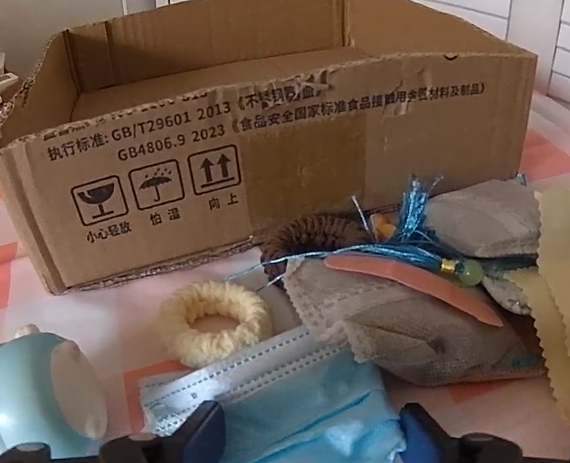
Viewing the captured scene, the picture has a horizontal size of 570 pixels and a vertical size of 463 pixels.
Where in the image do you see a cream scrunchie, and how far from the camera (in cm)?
(215, 322), 19.1 cm

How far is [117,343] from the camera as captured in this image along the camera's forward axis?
0.187 metres

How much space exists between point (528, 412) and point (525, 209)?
0.245ft

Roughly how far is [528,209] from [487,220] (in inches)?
0.89

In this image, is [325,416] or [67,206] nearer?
[325,416]

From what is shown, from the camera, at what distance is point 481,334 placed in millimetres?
156

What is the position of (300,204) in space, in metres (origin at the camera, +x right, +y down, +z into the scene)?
(0.006, -0.012, 0.219)

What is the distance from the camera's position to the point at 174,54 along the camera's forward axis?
1.262 ft

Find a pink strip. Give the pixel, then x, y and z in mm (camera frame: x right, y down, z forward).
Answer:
(416, 277), at (43, 15, 167)

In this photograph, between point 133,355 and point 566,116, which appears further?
point 566,116

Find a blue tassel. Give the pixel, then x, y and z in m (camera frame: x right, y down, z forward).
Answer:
[409,222], at (0.051, -0.004, 0.209)

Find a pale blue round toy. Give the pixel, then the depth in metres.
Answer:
(36, 388), 0.123 metres

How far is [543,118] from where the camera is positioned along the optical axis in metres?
0.322

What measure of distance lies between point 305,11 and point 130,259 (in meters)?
0.281

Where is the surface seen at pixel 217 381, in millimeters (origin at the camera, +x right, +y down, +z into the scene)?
(-19, 42, 139)

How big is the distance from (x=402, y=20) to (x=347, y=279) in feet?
0.773

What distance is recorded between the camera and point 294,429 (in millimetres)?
134

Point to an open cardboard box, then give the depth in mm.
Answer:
[285,159], 205 mm

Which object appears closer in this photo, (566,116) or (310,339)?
(310,339)

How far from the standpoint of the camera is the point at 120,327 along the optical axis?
0.193 meters

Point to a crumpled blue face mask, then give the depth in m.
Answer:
(319, 381), 0.139 m

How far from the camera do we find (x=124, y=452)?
0.289 feet

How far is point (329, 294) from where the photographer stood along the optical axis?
165 mm
